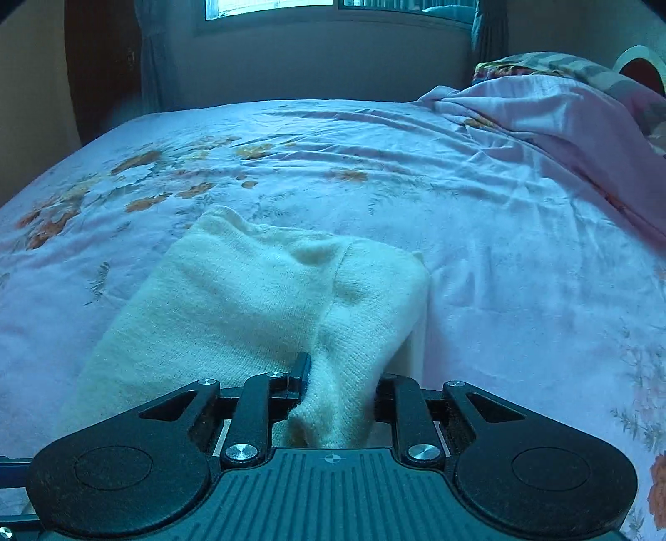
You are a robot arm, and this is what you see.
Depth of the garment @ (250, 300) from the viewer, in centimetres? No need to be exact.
The camera is 16 cm from the garment @ (250, 300).
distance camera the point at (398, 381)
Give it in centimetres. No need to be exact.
The camera is 9 cm from the point at (398, 381).
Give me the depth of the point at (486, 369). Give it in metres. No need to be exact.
I'd estimate 0.18 m.
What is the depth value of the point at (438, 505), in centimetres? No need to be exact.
I'd say 4 cm.
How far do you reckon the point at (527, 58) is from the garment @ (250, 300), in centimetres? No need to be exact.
It's about 103 cm.
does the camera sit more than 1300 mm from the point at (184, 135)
nope
